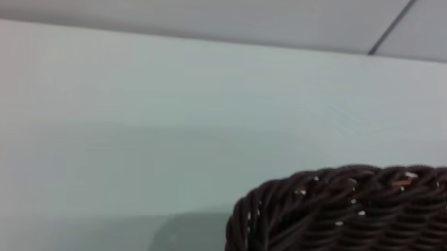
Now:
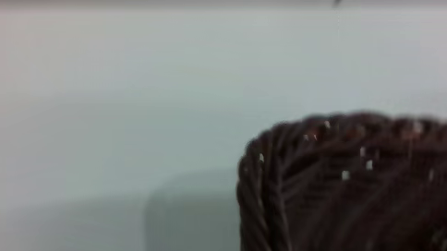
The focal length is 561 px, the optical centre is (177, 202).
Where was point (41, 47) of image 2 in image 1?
[76, 31]
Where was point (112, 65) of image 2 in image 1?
[145, 57]
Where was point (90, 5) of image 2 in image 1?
out of view
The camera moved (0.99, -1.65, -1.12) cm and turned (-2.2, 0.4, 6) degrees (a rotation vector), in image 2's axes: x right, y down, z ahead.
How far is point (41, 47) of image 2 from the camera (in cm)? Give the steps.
Match in image 1: (76, 31)
Lens distortion: small
Without the rotation = (76, 31) rotated by (2.2, -0.4, -6) degrees = (52, 19)
Parallax in y = 19 - 47 = -28 px
Pixels from centre = 19 - 202 = -183 px
Depth = (focal length × move down - pixels from centre × move ahead) / parallax = (561 × (-1.65) - (-183) × (-1.12)) / (-28) = (-925.65 - 204.96) / (-28) = -1130.61 / (-28) = 40.4 cm
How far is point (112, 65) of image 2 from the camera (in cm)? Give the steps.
Match in image 1: (145, 57)
Lens distortion: small
Without the rotation = (145, 57) rotated by (2.2, -0.4, -6) degrees = (124, 38)
Parallax in y = 38 - 65 = -27 px
Pixels from centre = 38 - 202 = -164 px
Depth = (focal length × move down - pixels from centre × move ahead) / parallax = (561 × (-1.65) - (-164) × (-1.12)) / (-27) = (-925.65 - 183.68) / (-27) = -1109.33 / (-27) = 41.1 cm
